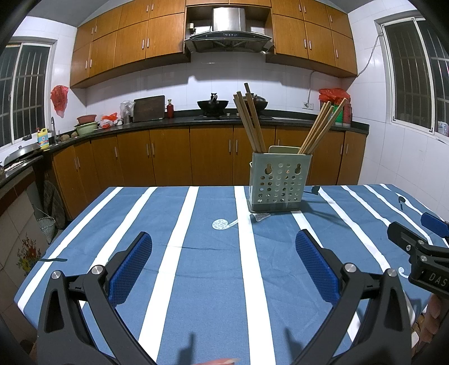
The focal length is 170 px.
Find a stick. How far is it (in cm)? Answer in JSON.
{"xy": [236, 98], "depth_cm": 27.2}
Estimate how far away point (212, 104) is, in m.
1.514
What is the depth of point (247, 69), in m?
1.720
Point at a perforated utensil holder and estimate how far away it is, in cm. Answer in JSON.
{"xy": [278, 176], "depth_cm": 36.5}
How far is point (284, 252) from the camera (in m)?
0.277
